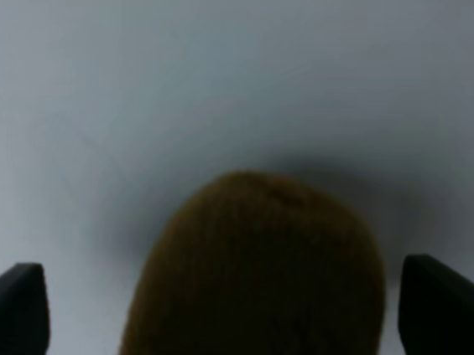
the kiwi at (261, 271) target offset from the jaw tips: 0.007m right, then 0.011m up, then 0.010m back
